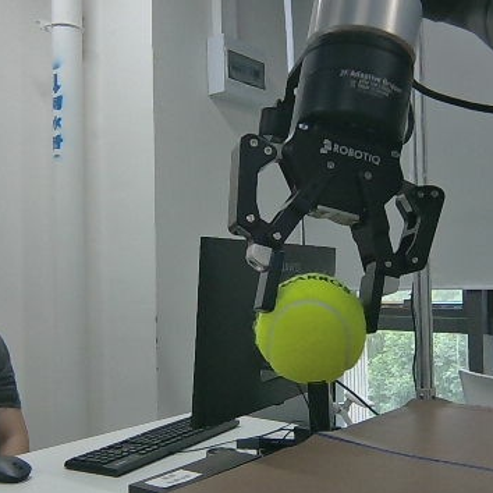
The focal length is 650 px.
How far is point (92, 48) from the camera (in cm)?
264.9
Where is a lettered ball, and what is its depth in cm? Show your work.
Pixel: (311, 339)
Endpoints: (274, 368), (350, 291)
Size in pixels = sqrt((350 - 274)**2 + (368 - 291)**2) = 108 px
Real size ~ 5.9 cm
Distance from the camera = focal length * real size / size in pixels = 650 * 5.9 / 108 = 35.5 cm
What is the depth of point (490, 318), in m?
2.789
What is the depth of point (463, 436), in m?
1.086
